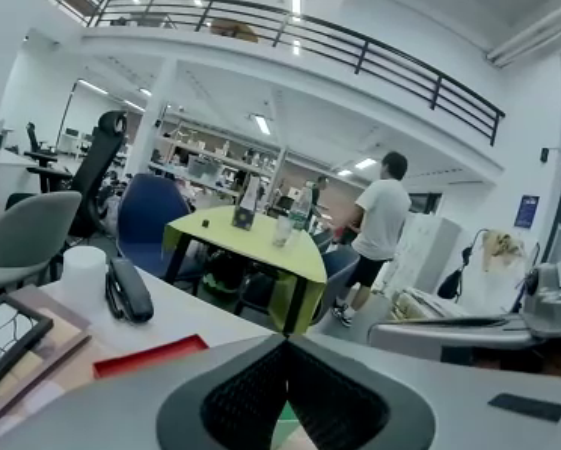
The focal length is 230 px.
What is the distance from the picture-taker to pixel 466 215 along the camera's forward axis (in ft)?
10.867

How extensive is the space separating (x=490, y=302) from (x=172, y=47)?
564.3 cm

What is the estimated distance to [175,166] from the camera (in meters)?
3.265

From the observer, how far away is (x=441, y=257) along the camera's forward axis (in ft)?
11.237

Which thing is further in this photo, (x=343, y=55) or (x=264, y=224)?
(x=343, y=55)

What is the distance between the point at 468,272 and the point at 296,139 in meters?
4.119

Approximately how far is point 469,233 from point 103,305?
443.2cm

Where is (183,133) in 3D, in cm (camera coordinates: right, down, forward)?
(-158.6, -148.8, 341.3)

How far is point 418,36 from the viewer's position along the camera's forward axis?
2777 mm

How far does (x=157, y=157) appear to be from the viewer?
3.425 m

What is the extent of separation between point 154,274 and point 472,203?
4554mm

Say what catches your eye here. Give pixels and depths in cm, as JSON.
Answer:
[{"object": "railed mezzanine", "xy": [299, 27], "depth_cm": 278.1}]

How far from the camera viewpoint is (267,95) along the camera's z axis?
141.26 inches

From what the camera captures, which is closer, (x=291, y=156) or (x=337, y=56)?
(x=337, y=56)

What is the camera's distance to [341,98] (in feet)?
9.074

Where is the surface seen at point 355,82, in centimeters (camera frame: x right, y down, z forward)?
(99.1, -190.8, 266.9)

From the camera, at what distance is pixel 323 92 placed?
276.1cm

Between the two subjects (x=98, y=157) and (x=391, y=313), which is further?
(x=391, y=313)
